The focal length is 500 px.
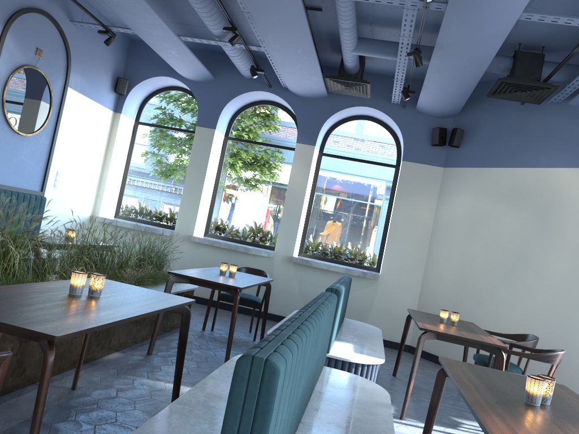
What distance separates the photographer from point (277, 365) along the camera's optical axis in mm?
1298

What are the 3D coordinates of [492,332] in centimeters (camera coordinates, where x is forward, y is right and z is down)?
(525, 212, 121)

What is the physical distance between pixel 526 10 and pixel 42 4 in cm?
548

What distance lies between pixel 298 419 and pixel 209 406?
1.37ft

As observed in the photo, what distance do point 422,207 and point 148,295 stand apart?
5.05 metres

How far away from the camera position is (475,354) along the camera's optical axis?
5.15 meters

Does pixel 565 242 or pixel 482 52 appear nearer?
pixel 482 52

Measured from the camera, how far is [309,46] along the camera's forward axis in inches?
224

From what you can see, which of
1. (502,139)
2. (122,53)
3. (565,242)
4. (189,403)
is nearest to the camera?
(189,403)

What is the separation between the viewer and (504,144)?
6.48 m

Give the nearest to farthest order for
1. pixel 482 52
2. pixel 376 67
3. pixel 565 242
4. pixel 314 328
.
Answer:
1. pixel 314 328
2. pixel 482 52
3. pixel 565 242
4. pixel 376 67

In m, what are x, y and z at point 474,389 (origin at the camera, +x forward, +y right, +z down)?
(2.29, 0.85, 0.79)

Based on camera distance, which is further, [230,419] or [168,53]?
[168,53]

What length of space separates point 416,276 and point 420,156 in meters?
1.73

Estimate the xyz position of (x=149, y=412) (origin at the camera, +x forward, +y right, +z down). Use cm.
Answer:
(318, -89, 124)

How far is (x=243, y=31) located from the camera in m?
6.88

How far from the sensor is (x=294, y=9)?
15.8 ft

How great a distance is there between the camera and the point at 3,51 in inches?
222

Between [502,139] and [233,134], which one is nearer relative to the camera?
[502,139]

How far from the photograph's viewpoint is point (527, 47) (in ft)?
18.6

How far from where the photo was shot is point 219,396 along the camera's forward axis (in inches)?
94.8

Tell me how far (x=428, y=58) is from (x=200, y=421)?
500 cm

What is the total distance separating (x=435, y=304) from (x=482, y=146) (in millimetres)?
2247
